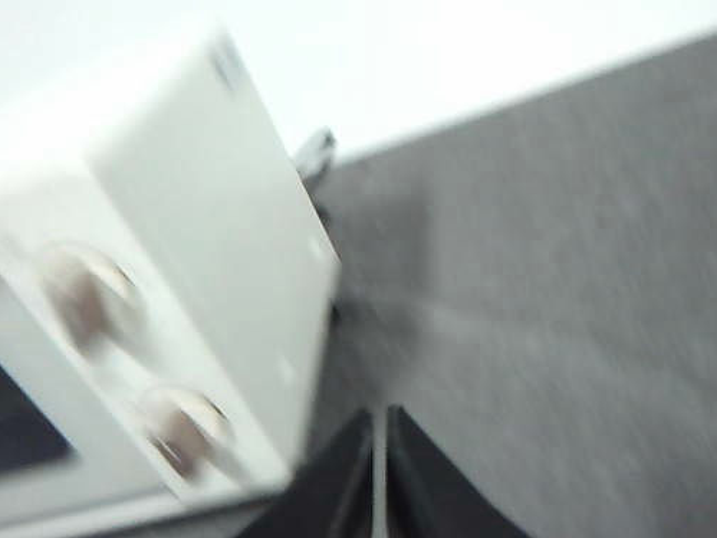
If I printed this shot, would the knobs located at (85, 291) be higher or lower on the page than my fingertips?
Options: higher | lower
higher
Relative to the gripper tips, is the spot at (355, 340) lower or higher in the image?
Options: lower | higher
higher
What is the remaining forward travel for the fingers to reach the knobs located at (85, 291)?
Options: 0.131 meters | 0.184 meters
0.131 meters
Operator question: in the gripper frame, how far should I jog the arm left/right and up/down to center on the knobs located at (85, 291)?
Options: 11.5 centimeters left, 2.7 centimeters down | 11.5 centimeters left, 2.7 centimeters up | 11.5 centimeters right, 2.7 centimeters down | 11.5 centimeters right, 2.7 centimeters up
11.5 centimeters left, 2.7 centimeters down
